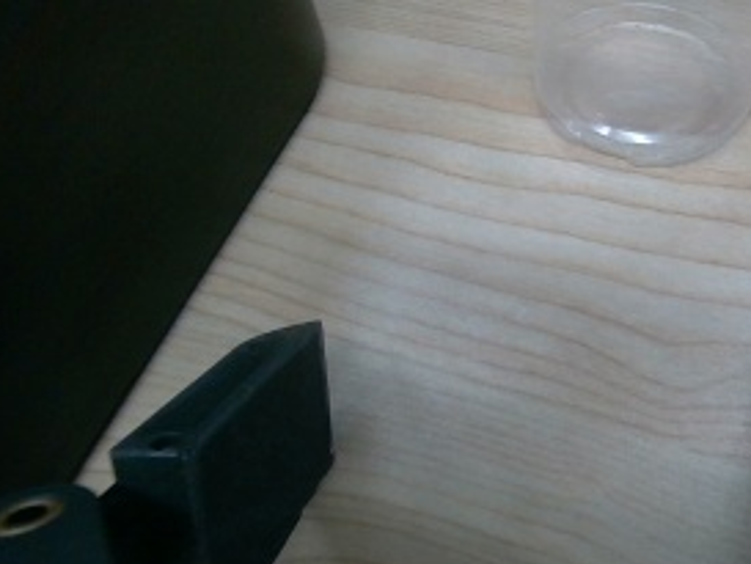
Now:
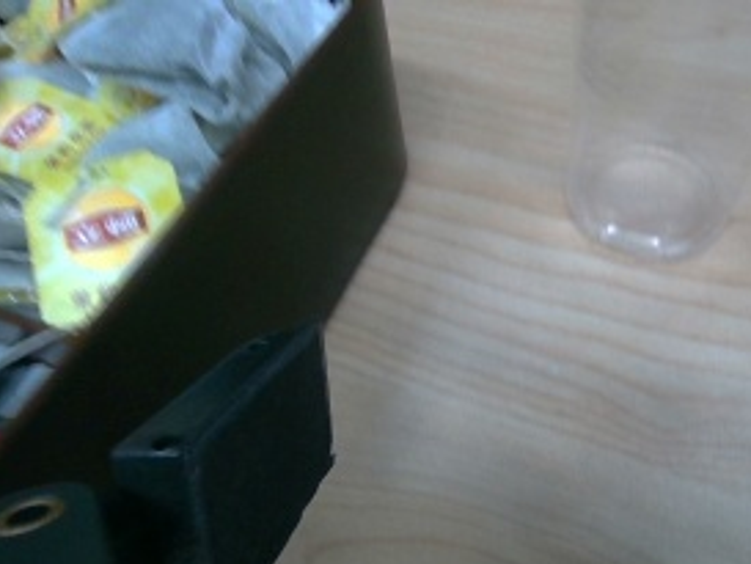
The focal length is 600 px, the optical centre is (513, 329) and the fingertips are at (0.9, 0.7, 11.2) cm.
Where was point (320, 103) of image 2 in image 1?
out of view
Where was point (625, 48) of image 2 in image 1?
out of view
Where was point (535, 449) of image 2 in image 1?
[494, 423]
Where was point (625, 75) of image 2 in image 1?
out of view
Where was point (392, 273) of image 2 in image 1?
[303, 197]
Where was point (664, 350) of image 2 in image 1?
[671, 280]
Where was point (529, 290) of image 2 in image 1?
[487, 209]
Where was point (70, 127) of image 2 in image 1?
out of view
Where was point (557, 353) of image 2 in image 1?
[524, 290]
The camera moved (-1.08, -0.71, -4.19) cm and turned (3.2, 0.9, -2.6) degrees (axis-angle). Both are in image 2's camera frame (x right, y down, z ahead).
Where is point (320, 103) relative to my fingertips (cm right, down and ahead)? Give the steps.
Match in image 1: out of view, so can't triangulate
Estimated depth ≈ 12.6 cm
Right of the camera = (x − centre x) × depth / focal length = (320 − 513) × 12.6 / 600 = -4.1 cm
Down from the camera = (y − centre y) × depth / focal length = (103 − 329) × 12.6 / 600 = -4.7 cm
From the fingertips = (right, down, depth) − fingertips = (-4.1, -4.7, 12.6) − (0.9, 0.7, 11.2) = (-5.0, -5.4, 1.4) cm
Is that point where the fingertips would close? no
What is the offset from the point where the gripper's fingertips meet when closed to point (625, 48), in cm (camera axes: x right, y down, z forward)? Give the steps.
Match in image 1: out of view, so can't triangulate
Estimated depth ≈ 11.8 cm
Right of the camera = (x − centre x) × depth / focal length = (625 − 513) × 11.8 / 600 = 2.2 cm
Down from the camera = (y − centre y) × depth / focal length = (48 − 329) × 11.8 / 600 = -5.5 cm
From the fingertips = (right, down, depth) − fingertips = (2.2, -5.5, 11.8) − (0.9, 0.7, 11.2) = (1.3, -6.2, 0.6) cm
Is that point where the fingertips would close? no
